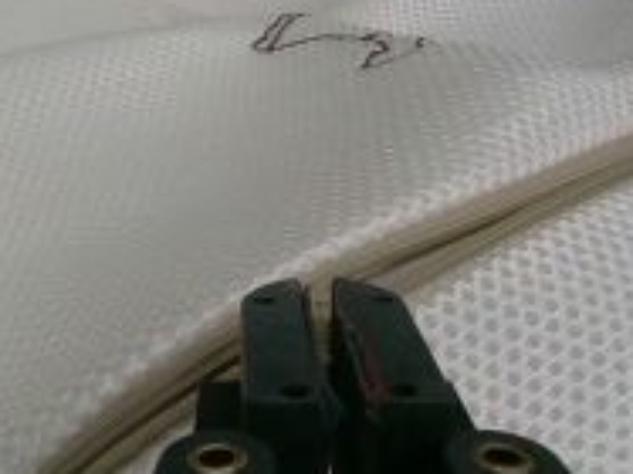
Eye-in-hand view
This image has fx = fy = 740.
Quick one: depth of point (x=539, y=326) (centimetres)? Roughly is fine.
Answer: About 18 cm.
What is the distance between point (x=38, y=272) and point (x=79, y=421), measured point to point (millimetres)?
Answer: About 76 mm.
